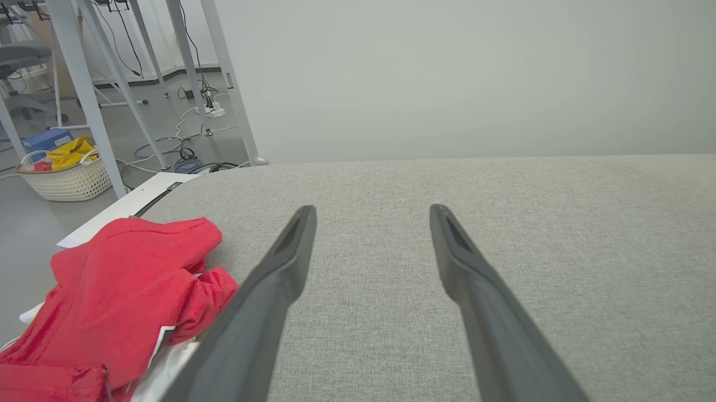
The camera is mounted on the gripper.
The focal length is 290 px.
farther from viewpoint point (x=606, y=20) vs point (x=61, y=73): Point (x=61, y=73)
depth to point (x=233, y=46): 59.2 centimetres
depth of point (x=200, y=138): 155.7 centimetres
point (x=59, y=369) or point (x=529, y=111) in front: Point (x=59, y=369)
Euclidean distance point (x=233, y=46) to point (x=529, y=111): 64.7 centimetres
point (x=596, y=334) range from camera: 21.4 centimetres
